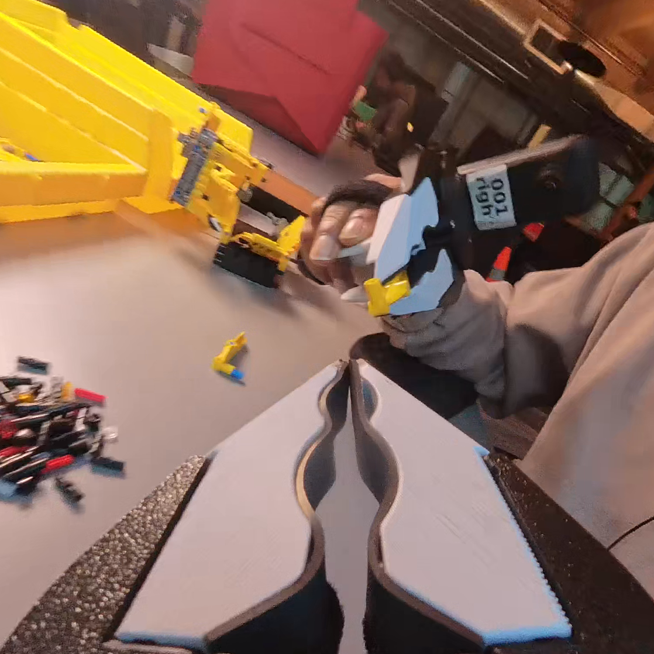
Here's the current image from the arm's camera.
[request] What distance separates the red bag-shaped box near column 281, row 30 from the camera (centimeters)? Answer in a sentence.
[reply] The camera sees the red bag-shaped box near column 281, row 30 at a depth of 104.2 cm.
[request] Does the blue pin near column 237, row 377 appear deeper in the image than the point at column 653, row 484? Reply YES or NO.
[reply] YES
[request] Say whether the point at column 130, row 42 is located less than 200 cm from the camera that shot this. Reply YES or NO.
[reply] YES
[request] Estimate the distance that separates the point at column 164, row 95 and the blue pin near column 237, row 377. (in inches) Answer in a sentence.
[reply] The distance separating the point at column 164, row 95 and the blue pin near column 237, row 377 is roughly 20.0 in.
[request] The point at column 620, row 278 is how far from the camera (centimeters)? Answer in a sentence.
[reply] The camera is separated from the point at column 620, row 278 by 37.8 cm.
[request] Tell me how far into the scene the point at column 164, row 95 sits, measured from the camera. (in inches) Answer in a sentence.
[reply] The estimated depth of the point at column 164, row 95 from the camera is 28.0 in.
